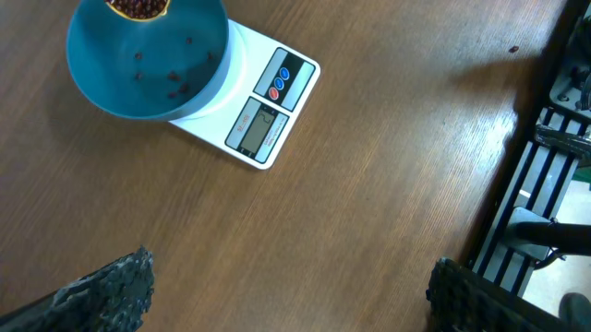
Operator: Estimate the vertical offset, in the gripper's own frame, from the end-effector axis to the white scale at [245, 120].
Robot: It's 3.8 cm down in the gripper's frame.
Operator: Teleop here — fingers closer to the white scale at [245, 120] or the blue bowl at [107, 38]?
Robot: It's the white scale.
